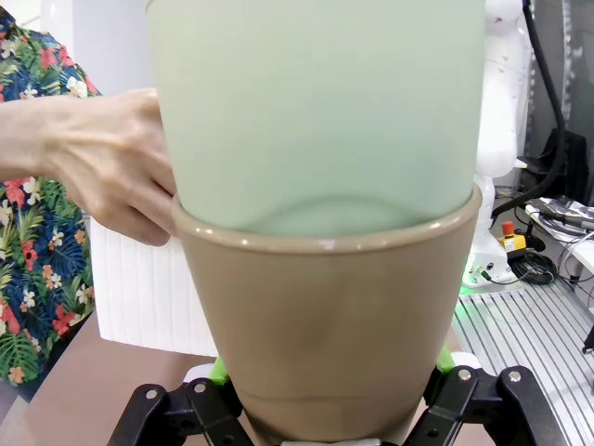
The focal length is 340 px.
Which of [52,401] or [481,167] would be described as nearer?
[52,401]

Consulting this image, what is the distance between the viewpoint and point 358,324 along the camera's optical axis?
0.213ft

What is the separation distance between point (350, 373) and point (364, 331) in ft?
0.05

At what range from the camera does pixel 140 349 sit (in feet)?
1.45

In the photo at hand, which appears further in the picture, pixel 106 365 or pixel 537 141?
pixel 537 141

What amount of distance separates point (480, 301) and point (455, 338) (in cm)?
35.3

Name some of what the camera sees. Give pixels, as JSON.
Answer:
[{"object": "tan cup", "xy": [329, 316]}]

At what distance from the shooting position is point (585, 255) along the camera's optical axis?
26.98 inches

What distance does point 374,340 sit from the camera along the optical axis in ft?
0.22

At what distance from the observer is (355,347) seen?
68 mm

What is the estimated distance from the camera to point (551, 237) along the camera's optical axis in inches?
31.99

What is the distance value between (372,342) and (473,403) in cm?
4.6

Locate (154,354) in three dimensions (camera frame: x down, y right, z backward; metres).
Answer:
(0.182, -0.207, -0.434)

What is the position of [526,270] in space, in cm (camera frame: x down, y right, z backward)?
(12.0, 64.8, -79.6)

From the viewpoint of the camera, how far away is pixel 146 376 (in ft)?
1.30

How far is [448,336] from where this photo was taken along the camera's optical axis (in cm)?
44.9

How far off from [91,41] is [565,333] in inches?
94.67

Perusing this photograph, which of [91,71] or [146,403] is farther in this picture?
[91,71]
